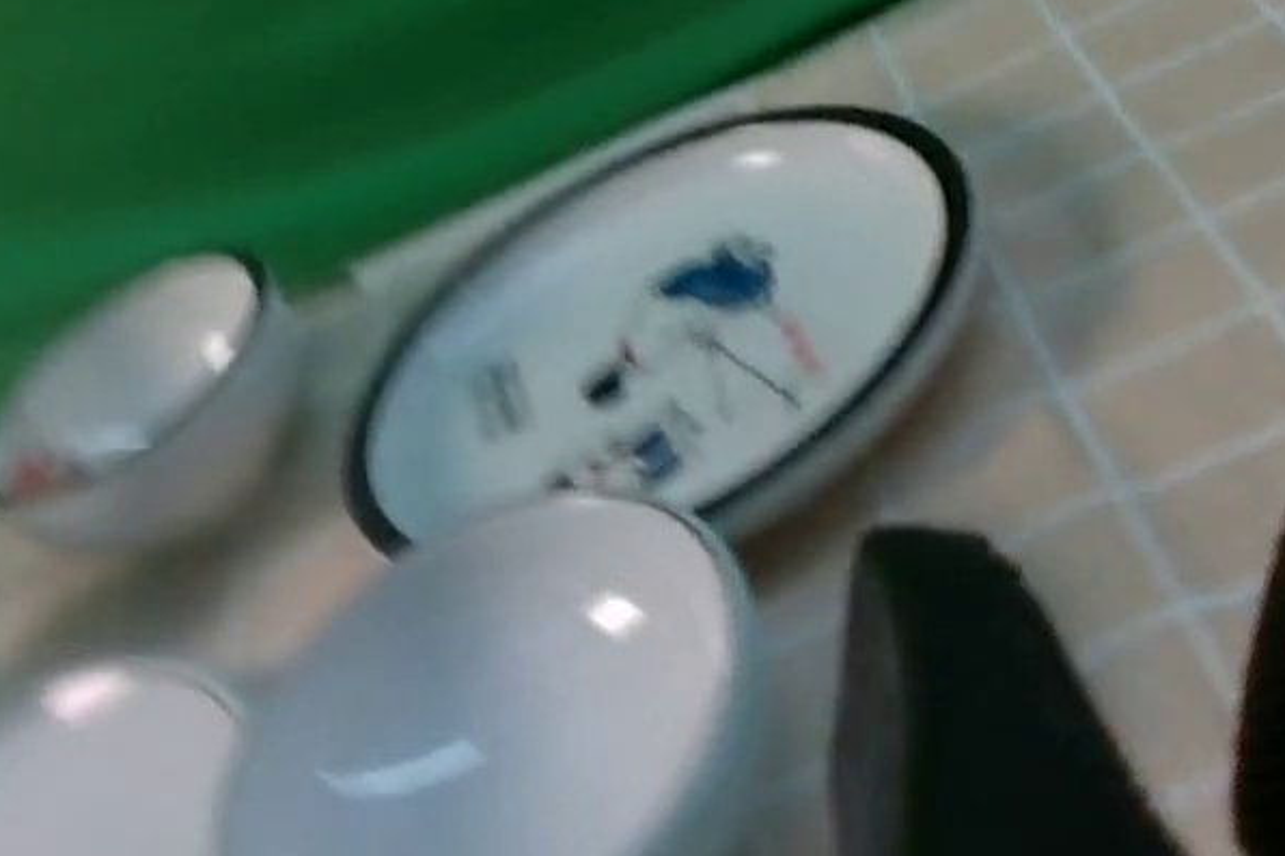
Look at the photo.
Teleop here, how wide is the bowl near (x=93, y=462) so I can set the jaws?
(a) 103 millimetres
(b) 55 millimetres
(a)
